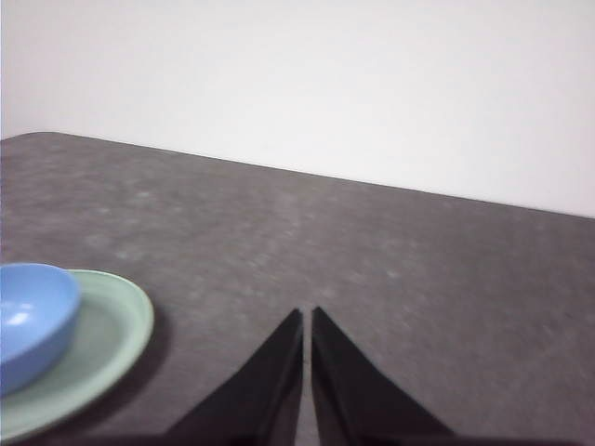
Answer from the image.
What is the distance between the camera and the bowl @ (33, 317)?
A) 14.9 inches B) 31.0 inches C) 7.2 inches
A)
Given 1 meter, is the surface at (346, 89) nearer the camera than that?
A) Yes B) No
A)
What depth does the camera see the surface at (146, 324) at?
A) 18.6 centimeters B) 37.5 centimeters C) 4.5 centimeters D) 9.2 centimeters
B)
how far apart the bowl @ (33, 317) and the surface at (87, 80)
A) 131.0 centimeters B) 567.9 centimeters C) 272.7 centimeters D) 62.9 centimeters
D)
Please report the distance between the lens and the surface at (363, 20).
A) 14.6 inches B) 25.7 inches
B)
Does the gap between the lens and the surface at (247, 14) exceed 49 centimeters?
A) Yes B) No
A)
